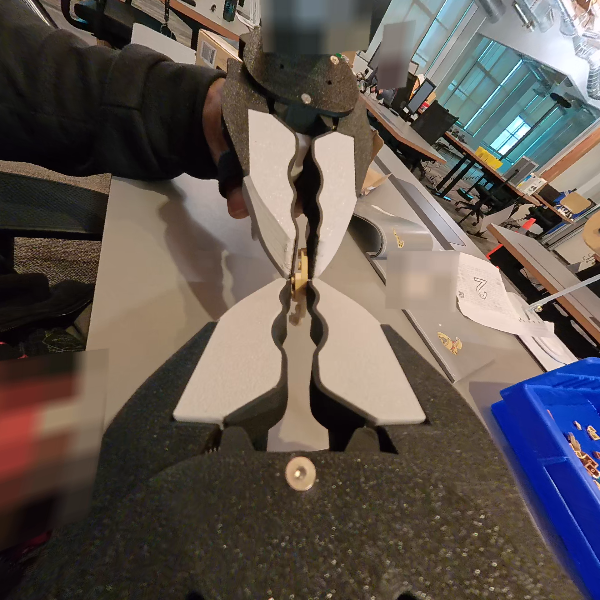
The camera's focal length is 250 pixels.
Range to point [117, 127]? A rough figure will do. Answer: 21 cm.
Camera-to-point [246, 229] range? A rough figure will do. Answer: 28 cm.
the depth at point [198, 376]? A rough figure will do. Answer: 7 cm.
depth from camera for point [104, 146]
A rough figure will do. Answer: 22 cm.
